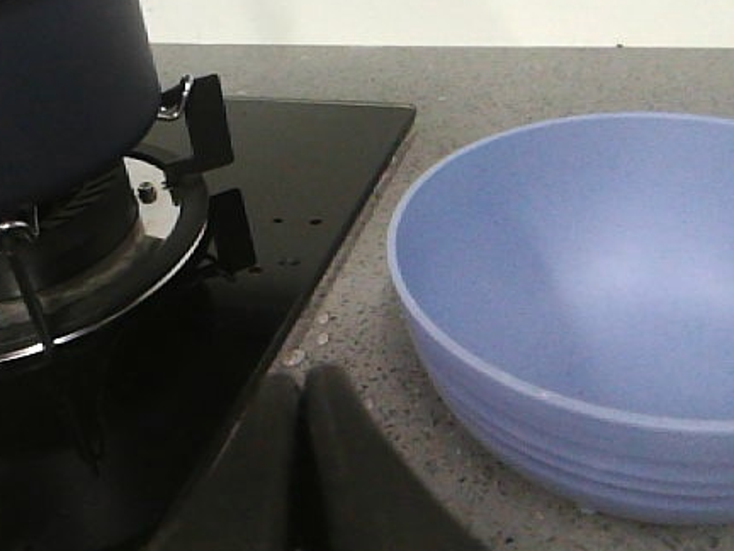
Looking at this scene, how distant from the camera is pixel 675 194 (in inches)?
11.82

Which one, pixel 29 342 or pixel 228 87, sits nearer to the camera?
pixel 29 342

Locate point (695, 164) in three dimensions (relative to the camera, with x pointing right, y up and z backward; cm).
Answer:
(11.2, 3.9, -29.4)

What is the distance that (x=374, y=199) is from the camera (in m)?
0.410

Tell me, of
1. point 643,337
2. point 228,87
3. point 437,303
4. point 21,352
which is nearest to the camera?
point 437,303

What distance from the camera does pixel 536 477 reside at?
228 millimetres

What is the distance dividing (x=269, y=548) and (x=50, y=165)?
0.258 m

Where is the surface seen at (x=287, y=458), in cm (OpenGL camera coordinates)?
(-0.8, -1.9, -9.0)

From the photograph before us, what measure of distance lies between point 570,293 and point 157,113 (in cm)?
18.8

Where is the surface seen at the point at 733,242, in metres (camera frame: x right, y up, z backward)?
(0.124, 0.012, -0.296)

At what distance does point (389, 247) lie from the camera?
0.812 ft

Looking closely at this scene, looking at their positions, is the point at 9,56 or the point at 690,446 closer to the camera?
the point at 690,446

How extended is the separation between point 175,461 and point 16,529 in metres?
0.052

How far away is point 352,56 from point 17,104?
0.317 m

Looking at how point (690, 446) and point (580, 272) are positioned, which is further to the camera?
point (580, 272)

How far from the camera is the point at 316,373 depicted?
0.362 ft

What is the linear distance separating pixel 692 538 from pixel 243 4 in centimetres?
47.0

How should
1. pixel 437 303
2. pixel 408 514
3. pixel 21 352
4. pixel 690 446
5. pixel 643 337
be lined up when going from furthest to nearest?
pixel 21 352
pixel 643 337
pixel 437 303
pixel 690 446
pixel 408 514

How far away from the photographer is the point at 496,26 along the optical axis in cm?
55.1

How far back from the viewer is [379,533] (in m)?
0.076

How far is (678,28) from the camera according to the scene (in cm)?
52.2

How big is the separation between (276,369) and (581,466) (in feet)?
0.466

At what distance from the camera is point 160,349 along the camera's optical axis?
1.069 feet
